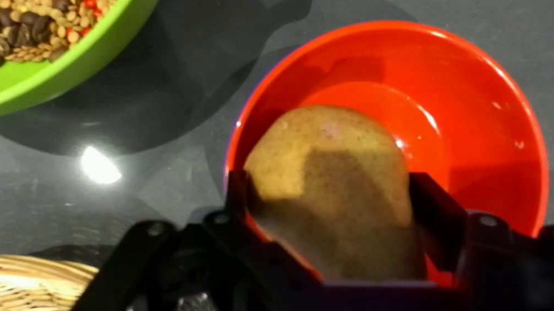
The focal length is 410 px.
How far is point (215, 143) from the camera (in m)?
0.222
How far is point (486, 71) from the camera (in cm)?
17.6
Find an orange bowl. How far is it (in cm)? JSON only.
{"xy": [396, 70], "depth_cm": 20.0}
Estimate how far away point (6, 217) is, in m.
0.217
